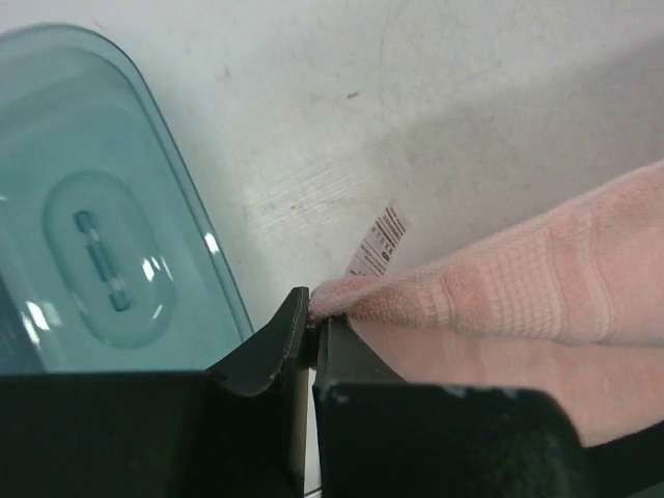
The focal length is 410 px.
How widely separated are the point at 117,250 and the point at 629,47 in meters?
0.538

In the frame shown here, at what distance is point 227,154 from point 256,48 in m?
0.106

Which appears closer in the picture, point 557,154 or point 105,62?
point 105,62

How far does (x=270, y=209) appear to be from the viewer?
0.399 m

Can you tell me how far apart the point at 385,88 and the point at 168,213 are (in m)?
0.244

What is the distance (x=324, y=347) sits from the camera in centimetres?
9.2

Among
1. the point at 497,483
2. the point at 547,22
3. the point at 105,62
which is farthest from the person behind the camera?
the point at 547,22

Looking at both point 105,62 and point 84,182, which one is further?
point 84,182

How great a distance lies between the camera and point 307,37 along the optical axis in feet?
1.291

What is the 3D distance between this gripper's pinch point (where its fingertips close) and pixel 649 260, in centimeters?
21.5

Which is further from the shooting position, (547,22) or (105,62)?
(547,22)

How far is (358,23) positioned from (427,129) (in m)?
0.123

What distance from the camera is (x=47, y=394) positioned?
32 mm

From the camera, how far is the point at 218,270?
380mm

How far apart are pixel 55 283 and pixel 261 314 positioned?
20.7 centimetres

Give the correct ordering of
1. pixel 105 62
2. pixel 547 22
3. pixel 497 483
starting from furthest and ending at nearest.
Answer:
pixel 547 22 → pixel 105 62 → pixel 497 483

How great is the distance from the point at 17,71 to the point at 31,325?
0.236 meters

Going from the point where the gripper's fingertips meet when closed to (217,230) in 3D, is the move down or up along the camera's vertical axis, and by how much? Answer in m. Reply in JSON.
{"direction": "up", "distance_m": 0.040}

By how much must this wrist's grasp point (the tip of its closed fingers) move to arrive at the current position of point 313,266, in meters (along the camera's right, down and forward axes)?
(-0.011, -0.005, 0.252)

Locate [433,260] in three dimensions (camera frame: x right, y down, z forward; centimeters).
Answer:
(10.1, 0.7, 40.1)

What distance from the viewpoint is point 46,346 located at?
15.83 inches

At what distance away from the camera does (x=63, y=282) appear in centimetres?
40.0

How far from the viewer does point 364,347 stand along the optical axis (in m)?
0.092

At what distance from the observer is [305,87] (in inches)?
15.56

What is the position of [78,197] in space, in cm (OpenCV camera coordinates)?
(-24.8, -5.5, 39.8)

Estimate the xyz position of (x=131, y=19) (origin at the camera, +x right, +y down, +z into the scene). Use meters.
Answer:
(-0.194, -0.228, 0.393)

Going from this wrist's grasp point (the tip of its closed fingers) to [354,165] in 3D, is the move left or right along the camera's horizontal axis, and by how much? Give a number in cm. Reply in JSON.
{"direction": "right", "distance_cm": 2.9}
